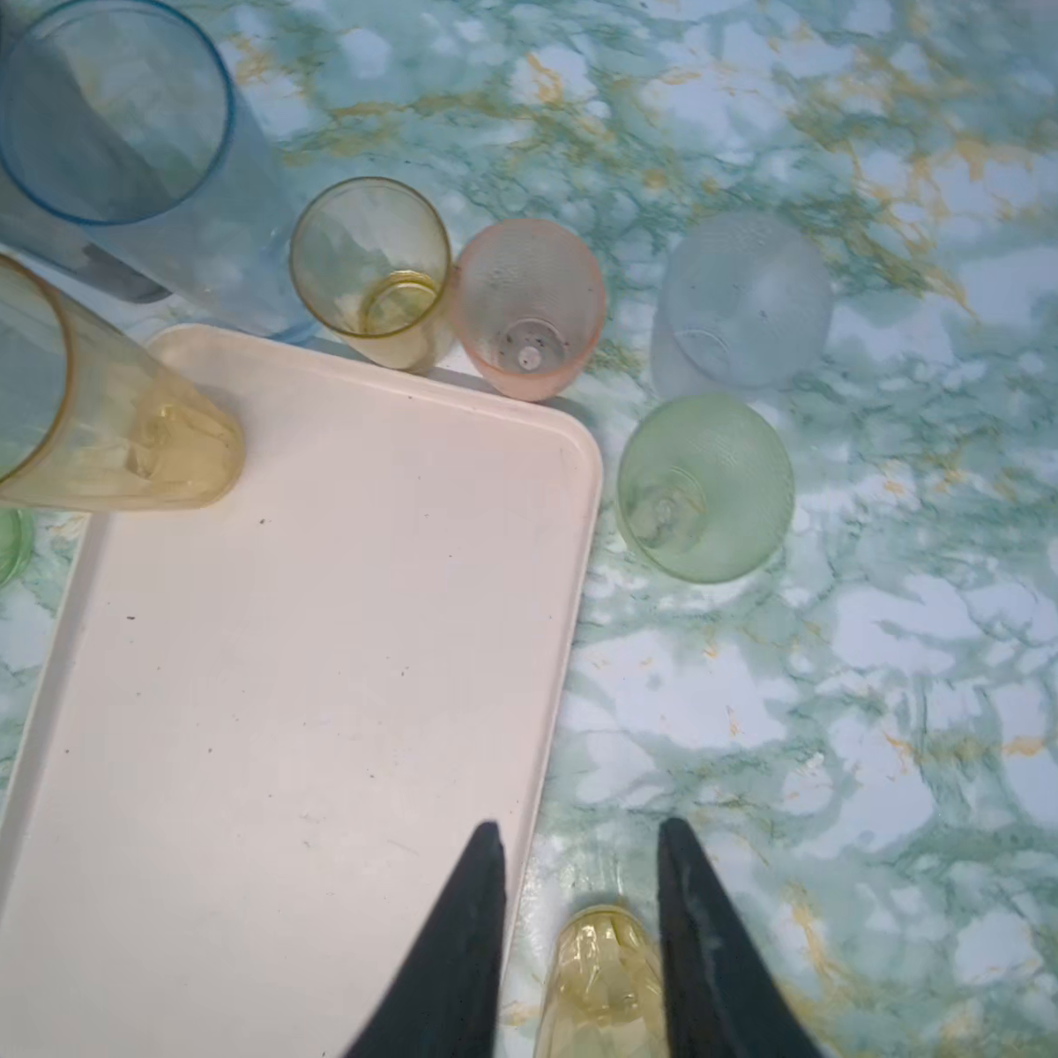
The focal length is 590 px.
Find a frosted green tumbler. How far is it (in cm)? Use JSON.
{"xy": [704, 465], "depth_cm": 25.4}
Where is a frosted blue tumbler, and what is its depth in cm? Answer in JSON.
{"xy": [182, 233], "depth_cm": 22.0}
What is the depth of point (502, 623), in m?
0.334
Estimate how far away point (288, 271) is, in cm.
27.1
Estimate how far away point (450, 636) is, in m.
0.332
